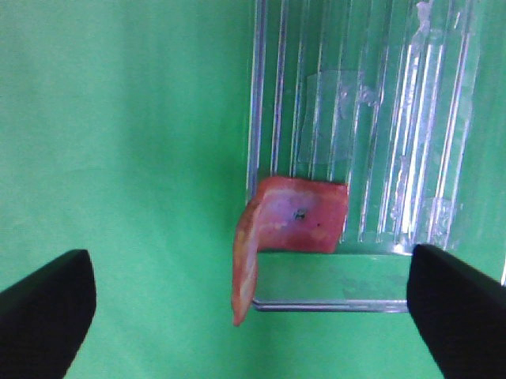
Looking down the gripper's axis, the fingertips are behind the bacon located at (296, 215) by 0.101 meters.
In the left-right direction, the bacon located at (296, 215) is displaced from the claw by 0.028 meters right.
